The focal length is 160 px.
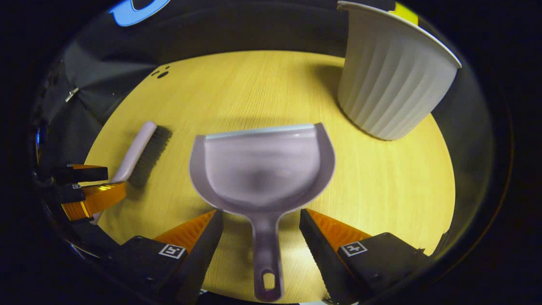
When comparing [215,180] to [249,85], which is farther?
[249,85]

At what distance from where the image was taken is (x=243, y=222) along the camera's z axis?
0.551 ft

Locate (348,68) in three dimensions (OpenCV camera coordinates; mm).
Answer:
(117, -137, 176)

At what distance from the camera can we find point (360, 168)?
0.641ft

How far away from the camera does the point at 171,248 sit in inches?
2.36

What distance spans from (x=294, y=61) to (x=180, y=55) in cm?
42.6

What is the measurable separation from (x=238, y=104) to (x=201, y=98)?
0.098m

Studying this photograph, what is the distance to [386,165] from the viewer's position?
193 millimetres

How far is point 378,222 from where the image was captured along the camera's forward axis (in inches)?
6.04

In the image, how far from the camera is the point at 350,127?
23.2cm

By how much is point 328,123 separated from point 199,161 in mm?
207

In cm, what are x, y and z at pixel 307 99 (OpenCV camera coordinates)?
(7.0, -11.1, 26.9)

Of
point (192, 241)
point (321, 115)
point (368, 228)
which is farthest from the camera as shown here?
point (321, 115)

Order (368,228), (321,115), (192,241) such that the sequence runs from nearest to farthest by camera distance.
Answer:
(192,241), (368,228), (321,115)

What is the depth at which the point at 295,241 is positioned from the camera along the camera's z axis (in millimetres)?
155

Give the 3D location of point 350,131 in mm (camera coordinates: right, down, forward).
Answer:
(131, -39, 229)

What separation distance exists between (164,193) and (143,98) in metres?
0.382

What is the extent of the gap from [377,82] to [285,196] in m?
0.194

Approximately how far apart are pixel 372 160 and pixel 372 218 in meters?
0.097

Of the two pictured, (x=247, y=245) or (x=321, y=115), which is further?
(x=321, y=115)

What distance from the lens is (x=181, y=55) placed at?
1.307 ft

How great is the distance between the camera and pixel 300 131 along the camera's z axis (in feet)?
0.680

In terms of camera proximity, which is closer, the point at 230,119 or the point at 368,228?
the point at 368,228
